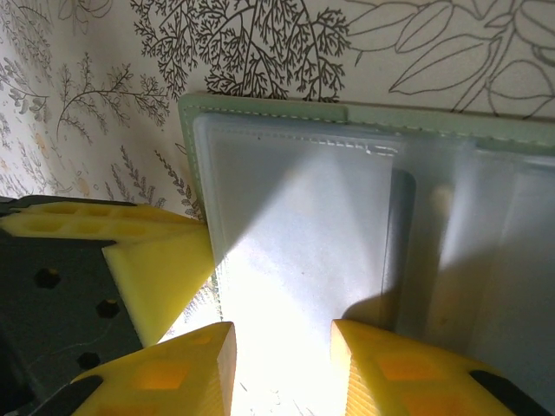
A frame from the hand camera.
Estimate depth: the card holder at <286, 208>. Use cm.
9.1 cm.
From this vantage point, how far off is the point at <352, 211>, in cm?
7.9 cm.
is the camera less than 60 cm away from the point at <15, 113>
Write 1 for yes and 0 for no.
1
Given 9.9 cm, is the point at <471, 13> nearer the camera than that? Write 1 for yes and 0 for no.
1
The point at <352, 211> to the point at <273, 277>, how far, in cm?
4.0 cm.
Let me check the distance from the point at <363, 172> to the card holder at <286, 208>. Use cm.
2.5 cm.
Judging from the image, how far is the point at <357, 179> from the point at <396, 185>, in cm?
0.9 cm.
